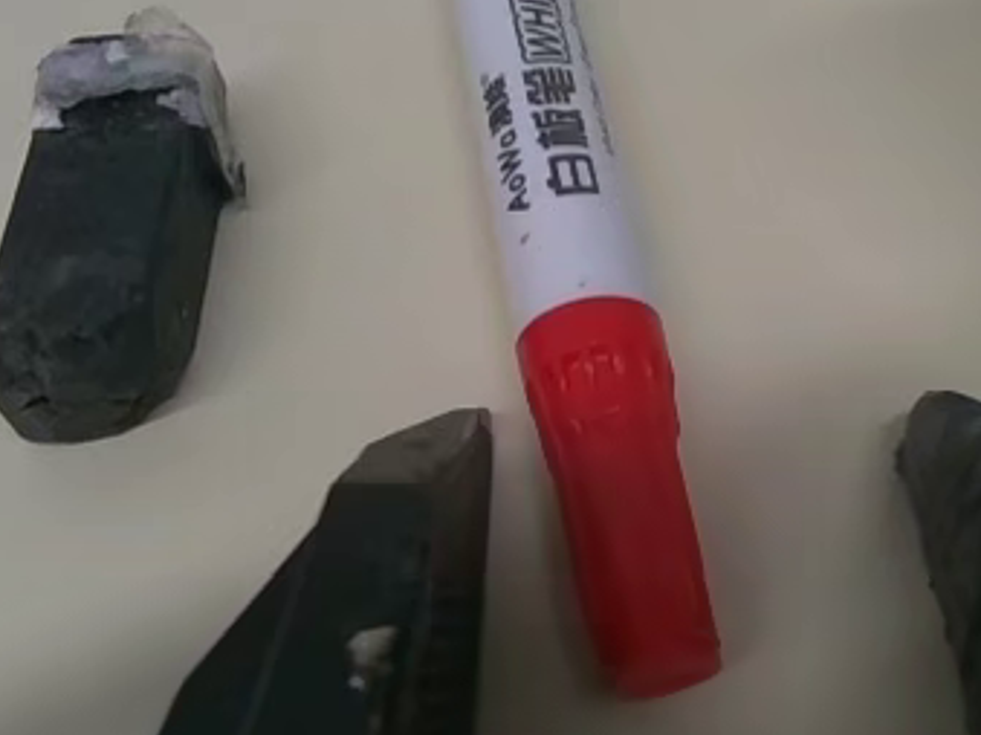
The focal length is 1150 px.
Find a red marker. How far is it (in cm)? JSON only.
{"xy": [594, 351], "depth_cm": 9.8}
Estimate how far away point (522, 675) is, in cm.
9.5
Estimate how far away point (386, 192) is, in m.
0.124
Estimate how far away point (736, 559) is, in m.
0.100
